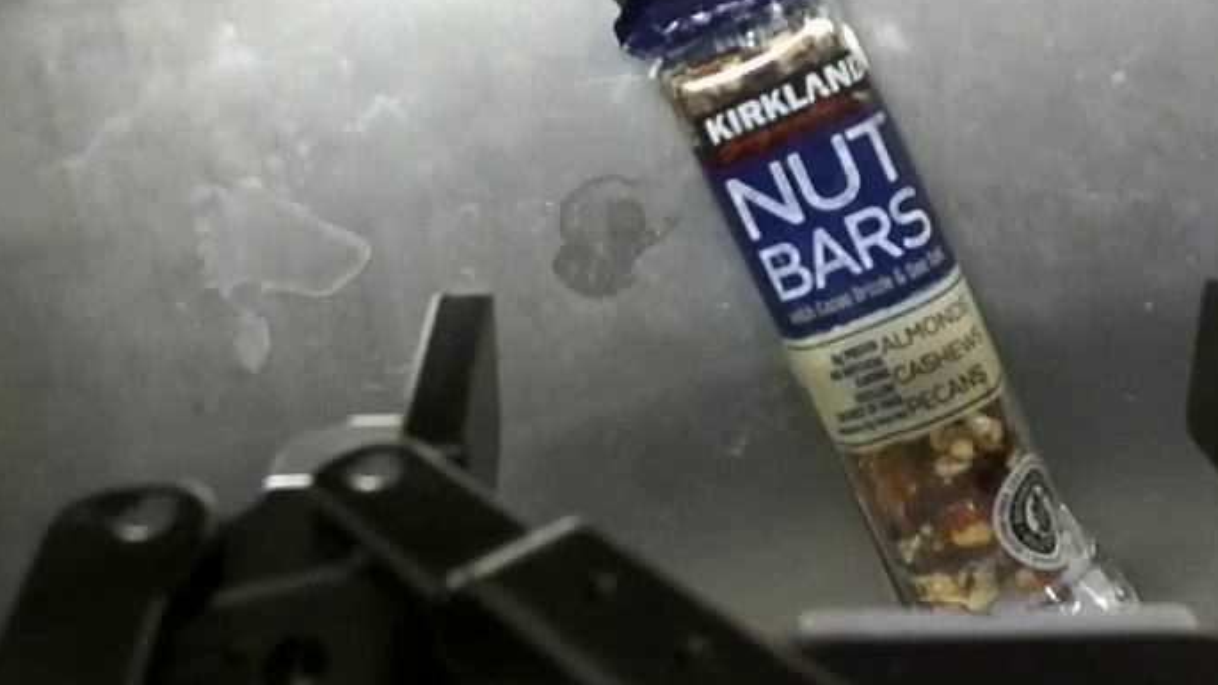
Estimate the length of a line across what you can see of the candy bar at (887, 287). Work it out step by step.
Real span ≈ 3.5 cm
Endpoints: (779, 337), (955, 257)
Span in pixels = √((955 - 779)² + (337 - 257)²) = 193 px
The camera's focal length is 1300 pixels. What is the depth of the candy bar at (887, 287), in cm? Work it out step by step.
Depth = focal length · real span / span in pixels = 1300 · 3.5 / 193 = 23.6 cm
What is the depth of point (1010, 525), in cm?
23.6
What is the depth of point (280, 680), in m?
0.104
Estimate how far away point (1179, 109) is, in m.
0.241
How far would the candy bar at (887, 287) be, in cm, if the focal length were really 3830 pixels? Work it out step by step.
Depth = focal length · real span / span in pixels = 3830 · 3.5 / 193 = 69.5 cm
